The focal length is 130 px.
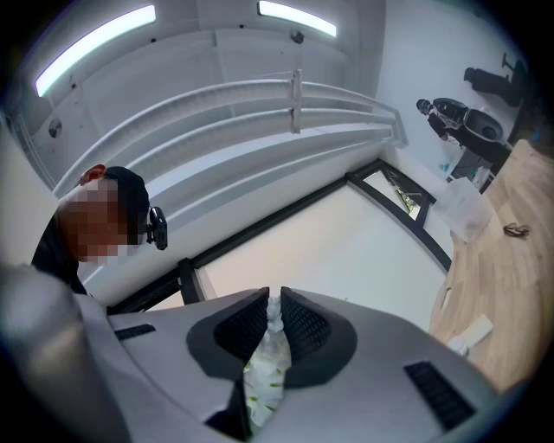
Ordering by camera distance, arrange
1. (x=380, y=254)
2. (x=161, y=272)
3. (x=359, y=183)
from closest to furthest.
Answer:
(x=161, y=272) < (x=380, y=254) < (x=359, y=183)

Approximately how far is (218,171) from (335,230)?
3.059 feet

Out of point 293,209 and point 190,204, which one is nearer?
point 190,204

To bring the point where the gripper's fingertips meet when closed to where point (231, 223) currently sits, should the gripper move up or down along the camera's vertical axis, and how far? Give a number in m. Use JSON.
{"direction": "up", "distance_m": 0.050}

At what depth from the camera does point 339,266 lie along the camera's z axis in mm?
801

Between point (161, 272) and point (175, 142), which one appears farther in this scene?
point (161, 272)

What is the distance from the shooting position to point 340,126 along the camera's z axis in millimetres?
1157

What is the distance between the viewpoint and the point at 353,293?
0.693 metres

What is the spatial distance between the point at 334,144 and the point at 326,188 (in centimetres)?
50.4

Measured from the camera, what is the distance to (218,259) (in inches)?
33.50

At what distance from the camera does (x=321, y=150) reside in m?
1.080

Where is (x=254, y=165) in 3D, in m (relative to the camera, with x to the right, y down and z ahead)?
(-0.161, -0.405, 0.869)

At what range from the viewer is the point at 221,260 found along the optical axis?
2.780 feet

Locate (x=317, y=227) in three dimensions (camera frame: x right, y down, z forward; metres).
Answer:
(0.313, 0.038, 0.987)

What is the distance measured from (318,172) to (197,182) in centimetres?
85.2

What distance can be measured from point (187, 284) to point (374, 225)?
1.457 meters

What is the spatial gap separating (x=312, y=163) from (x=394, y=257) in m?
0.972

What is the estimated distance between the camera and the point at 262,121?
655 mm

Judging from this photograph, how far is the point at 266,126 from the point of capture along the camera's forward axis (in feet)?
2.248

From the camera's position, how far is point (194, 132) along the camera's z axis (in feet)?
1.695

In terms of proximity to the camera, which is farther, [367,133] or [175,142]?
[367,133]

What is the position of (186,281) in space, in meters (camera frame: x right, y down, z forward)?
(-0.543, 0.352, 0.656)

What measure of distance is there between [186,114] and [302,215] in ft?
3.271

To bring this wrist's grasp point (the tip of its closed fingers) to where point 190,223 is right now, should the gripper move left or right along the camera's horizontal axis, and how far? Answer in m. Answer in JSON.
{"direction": "left", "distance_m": 0.446}

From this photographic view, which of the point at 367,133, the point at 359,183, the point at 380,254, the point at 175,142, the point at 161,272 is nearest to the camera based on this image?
the point at 175,142

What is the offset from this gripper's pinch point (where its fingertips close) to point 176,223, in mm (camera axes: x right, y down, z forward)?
(-538, -50, 499)

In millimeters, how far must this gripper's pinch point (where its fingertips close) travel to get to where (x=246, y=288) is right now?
749
